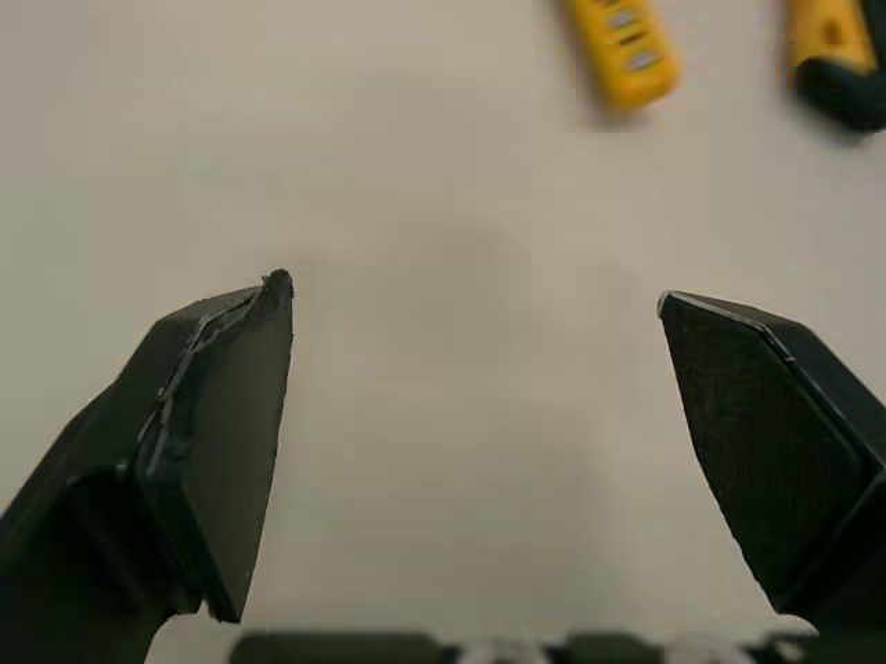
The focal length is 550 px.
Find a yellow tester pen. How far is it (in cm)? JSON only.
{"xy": [631, 56], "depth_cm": 14.9}
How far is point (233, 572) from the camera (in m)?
0.065
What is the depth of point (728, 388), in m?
0.078
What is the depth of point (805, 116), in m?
0.167
